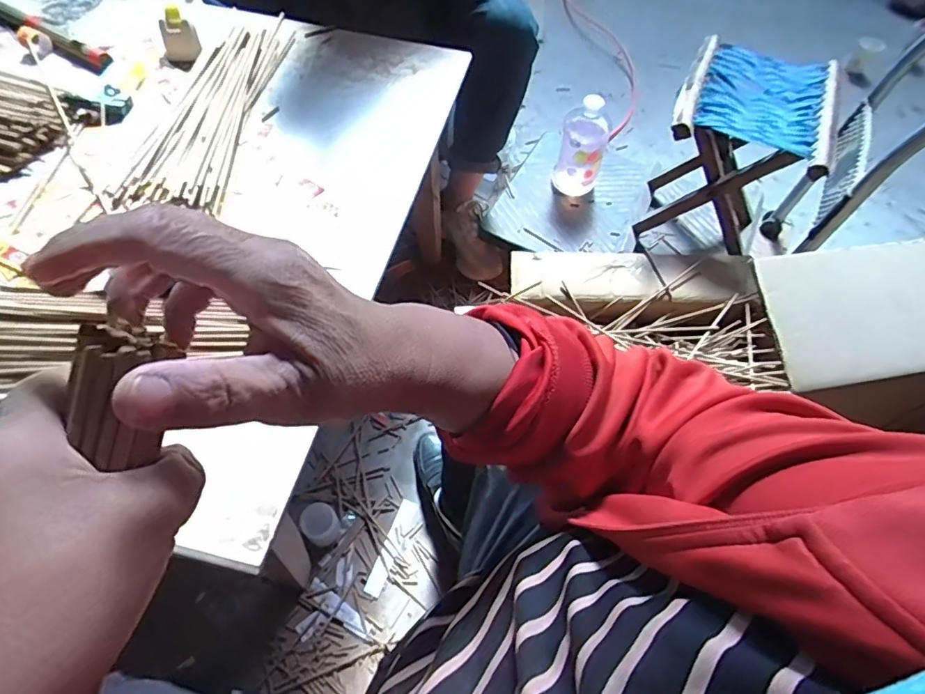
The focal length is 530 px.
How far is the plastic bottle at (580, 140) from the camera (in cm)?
110.4
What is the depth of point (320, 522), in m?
0.82
